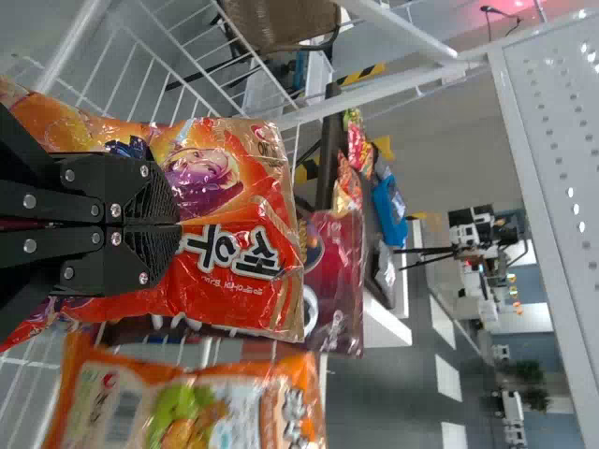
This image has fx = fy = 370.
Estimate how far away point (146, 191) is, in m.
0.139
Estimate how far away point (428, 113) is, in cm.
187.6
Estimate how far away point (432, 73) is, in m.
0.431
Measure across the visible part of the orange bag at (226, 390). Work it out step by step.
Real span ≈ 20.7 cm
Edge pixels: (60, 390), (318, 390)
Apparent span = 318 − 60 = 258 px
